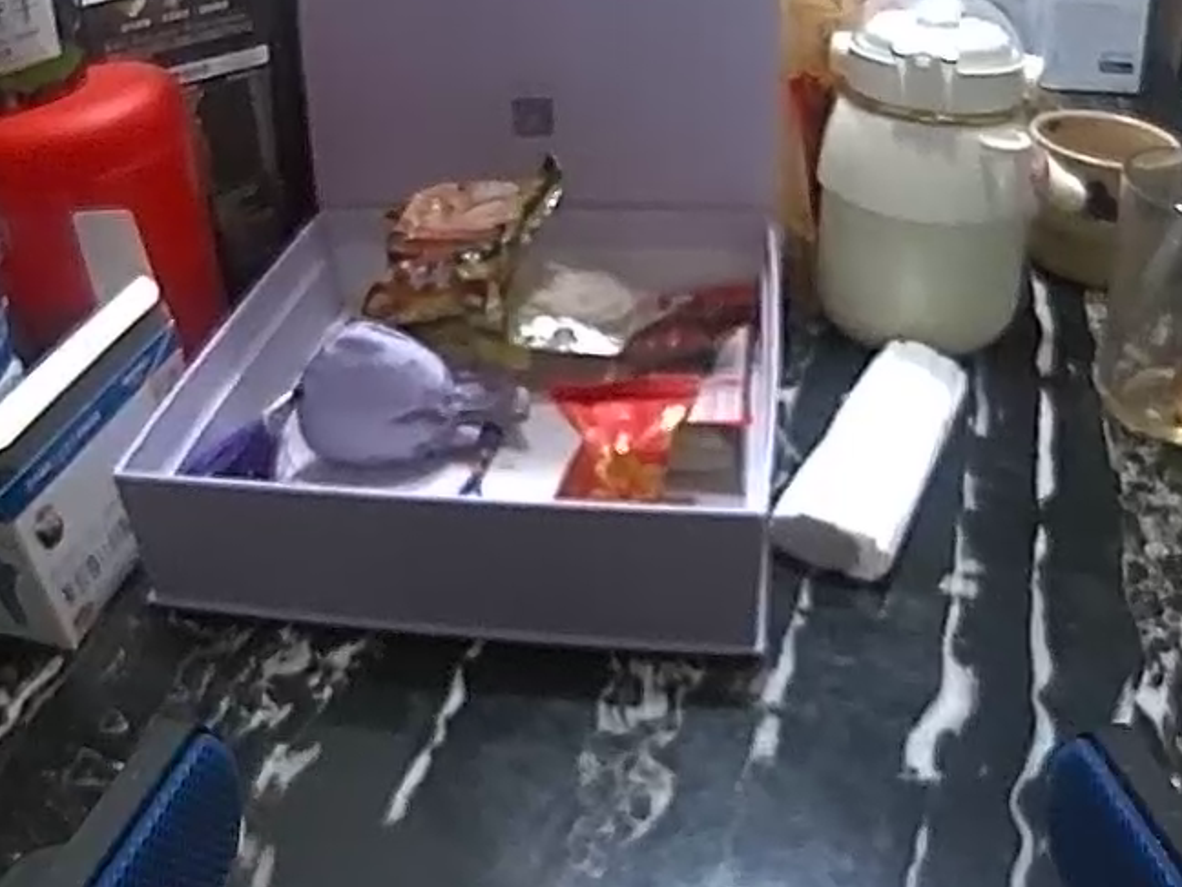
To tow the red canister further from the centre of the photo, which side of it should the rope be tied to, left or right?
left

To set a cup at the far right of the pair in the image, next to which object should it go, the brown snack packet at (467,250) or the red canister?
the brown snack packet

To crop the soft purple drawstring pouch out of this picture while leaving the white soft roll in, which edge, left or right, should the crop come from?
left

To get the cream bottle at (920,212) out of the picture by the shortest sideways route, do I slide it left or right?
right

If the column index for the white soft roll were accidentally copied from the brown snack packet at (467,250), would it be too large or too small, with columns numbered left to right?
too small

